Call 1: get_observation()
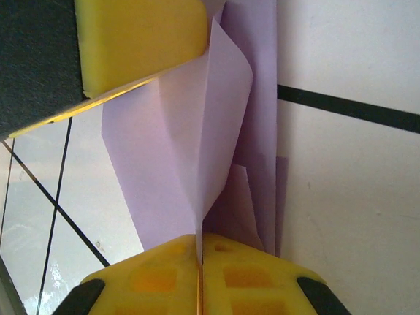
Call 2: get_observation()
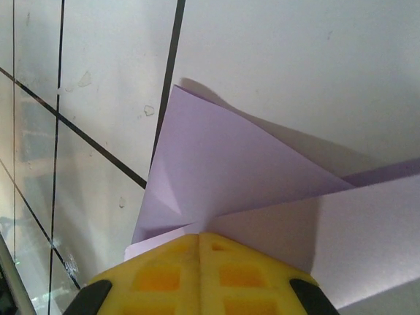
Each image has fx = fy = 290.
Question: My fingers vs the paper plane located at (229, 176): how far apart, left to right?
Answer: 0.9 centimetres right.

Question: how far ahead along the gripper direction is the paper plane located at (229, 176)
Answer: 0.5 centimetres.

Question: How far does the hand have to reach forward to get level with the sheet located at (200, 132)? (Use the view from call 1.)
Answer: 2.2 centimetres.

